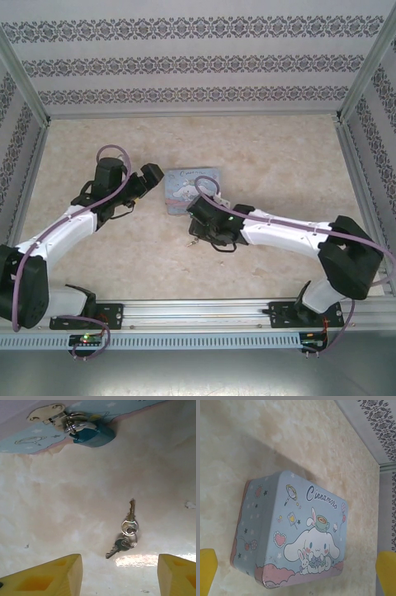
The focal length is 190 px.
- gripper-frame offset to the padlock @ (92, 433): 1.9 cm to the left; 5.4 cm up; 6.6 cm forward
